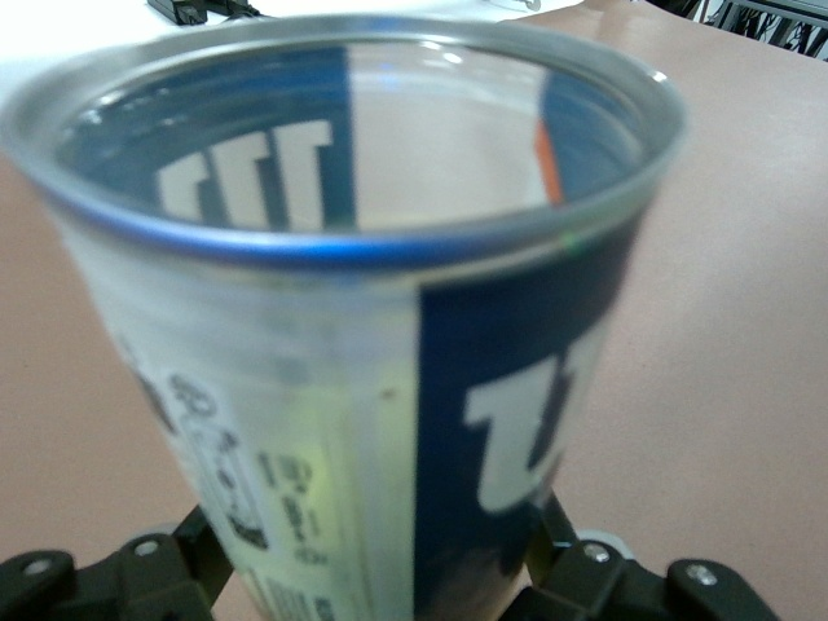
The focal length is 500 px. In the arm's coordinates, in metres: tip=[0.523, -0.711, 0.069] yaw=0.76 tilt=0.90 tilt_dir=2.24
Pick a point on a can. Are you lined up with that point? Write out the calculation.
Can: pixel (387, 324)
Going straight down, the gripper lands at: (386, 505)
Error right in the picture ≈ -0.005 m
Error up in the picture ≈ -0.015 m, after correcting for the viewing angle (in raw pixels, the point is above the landing spot)
Picture right, in the arm's axes = (cos(yaw), sin(yaw)) = (cos(0.76), sin(0.76)) = (0.725, 0.689)
Picture up, in the arm's axes = (-sin(yaw), cos(yaw)) = (-0.689, 0.725)
Move = error right * picture right + error up * picture up = -0.005 * (0.725, 0.689) + (-0.015) * (-0.689, 0.725) = (0.007, -0.014) m
Goal = tip + move = (0.523, -0.711) + (0.007, -0.014) = (0.530, -0.725) m
Length of the move = sqrt(0.007^2 + (-0.014)^2) = 0.016 m
Lined up (within 0.02 m)? 0.016 < 0.02, so yes
